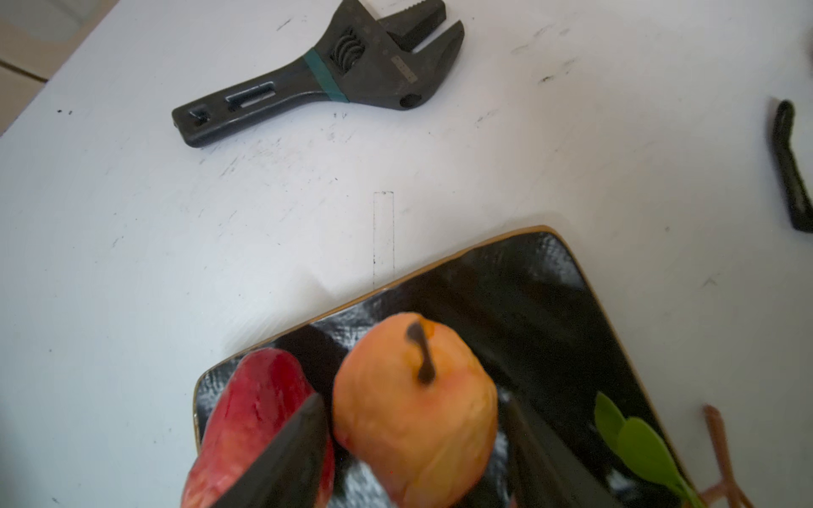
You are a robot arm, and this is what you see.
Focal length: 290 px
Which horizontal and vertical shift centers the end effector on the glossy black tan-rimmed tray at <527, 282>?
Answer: 5.2 cm right, 1.6 cm up.
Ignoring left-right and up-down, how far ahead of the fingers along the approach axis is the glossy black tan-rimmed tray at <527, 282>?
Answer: 4.6 cm.
